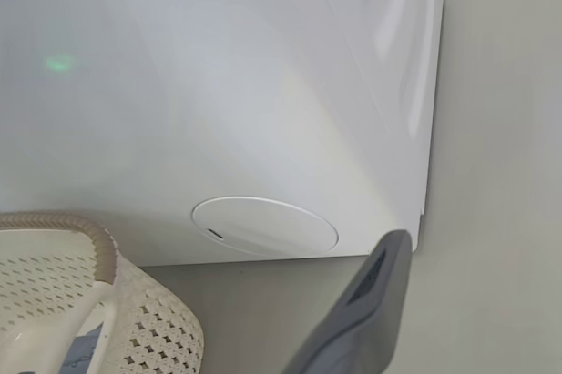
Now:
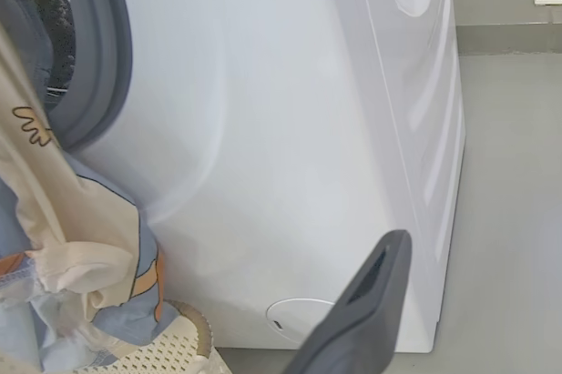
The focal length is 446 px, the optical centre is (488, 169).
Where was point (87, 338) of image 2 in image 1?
out of view
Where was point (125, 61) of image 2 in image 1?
out of view
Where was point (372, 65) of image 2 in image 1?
out of view
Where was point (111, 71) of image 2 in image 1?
out of view
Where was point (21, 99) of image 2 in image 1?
out of view
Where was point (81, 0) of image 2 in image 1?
out of view
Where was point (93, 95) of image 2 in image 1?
out of view
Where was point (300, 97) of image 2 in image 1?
out of view
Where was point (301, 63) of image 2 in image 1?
out of view
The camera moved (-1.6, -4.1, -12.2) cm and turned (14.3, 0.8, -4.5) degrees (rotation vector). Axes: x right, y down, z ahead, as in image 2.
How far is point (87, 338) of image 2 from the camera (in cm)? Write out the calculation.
Same point in image 1: out of view, so can't triangulate
Depth ≈ 35.9 cm
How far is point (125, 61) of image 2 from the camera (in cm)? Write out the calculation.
Same point in image 1: out of view, so can't triangulate
Depth ≈ 27.6 cm
